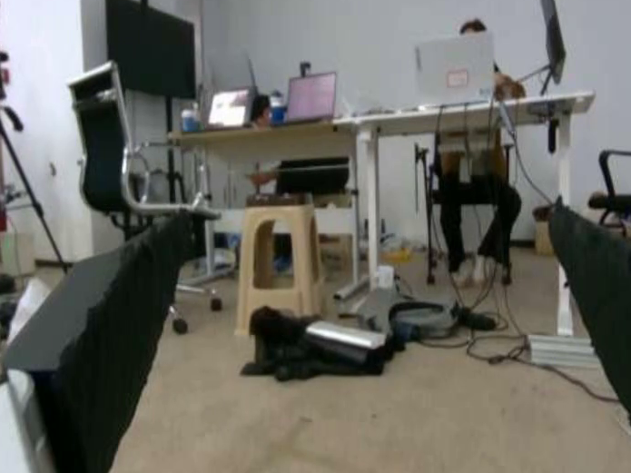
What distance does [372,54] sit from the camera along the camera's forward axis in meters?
4.423

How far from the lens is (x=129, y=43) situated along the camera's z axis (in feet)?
12.235

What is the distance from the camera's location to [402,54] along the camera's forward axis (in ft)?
14.004

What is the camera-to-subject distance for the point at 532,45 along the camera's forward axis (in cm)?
368.3

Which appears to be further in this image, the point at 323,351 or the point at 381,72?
the point at 381,72

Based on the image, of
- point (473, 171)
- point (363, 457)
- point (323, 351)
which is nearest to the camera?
point (363, 457)

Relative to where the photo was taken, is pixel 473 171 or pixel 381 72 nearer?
pixel 473 171

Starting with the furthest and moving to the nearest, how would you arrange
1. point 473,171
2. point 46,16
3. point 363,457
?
point 46,16, point 473,171, point 363,457

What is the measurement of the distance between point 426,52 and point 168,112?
2.921 meters

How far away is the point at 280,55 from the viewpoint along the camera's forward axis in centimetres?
497.0

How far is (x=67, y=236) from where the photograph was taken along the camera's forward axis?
12.667 ft

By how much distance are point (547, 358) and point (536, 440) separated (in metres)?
0.500

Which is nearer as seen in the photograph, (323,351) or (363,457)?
(363,457)

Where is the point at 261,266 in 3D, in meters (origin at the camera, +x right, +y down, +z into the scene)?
(-0.251, 0.104, 2.094)

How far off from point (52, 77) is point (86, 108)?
211.3 centimetres

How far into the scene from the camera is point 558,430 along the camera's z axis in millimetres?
1136

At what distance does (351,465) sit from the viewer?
1.064 m

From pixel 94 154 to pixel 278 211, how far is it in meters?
0.920

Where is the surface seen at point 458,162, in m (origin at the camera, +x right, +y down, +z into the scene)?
(0.857, -0.330, 2.592)

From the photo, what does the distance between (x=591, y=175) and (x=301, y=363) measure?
314.6 cm

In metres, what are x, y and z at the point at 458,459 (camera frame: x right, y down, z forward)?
(0.345, 0.402, 1.051)

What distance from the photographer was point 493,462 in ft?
3.391

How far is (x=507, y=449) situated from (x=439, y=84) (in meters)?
1.345
